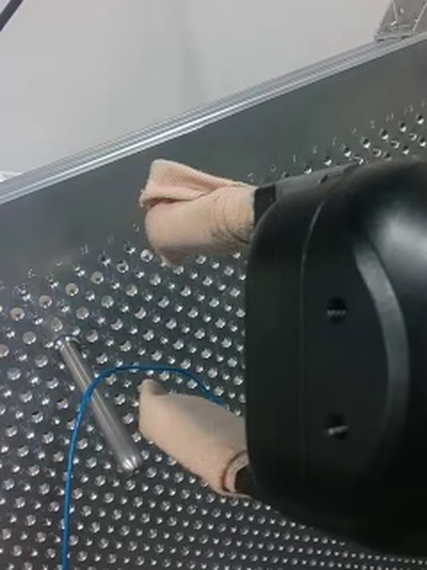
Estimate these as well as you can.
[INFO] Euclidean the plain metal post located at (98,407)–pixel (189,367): 15 centimetres
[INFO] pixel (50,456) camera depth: 41 centimetres
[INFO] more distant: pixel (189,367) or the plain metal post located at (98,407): pixel (189,367)
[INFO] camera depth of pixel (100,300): 39 centimetres
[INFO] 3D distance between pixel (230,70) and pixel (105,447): 31 centimetres
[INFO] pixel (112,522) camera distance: 45 centimetres
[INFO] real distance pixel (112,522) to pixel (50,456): 9 centimetres
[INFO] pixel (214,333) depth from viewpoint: 45 centimetres
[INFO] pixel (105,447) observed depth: 43 centimetres
